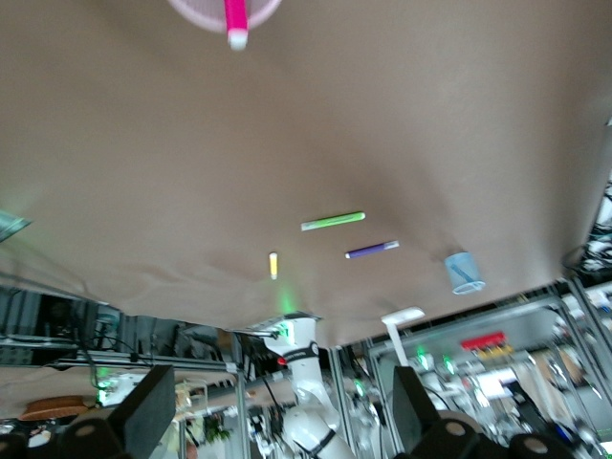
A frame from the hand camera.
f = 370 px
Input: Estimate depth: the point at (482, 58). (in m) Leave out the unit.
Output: 0.476
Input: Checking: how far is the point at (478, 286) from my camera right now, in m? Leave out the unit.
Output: 1.079
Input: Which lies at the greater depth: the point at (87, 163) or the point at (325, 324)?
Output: point at (325, 324)
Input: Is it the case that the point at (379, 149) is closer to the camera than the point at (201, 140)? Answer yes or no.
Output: no
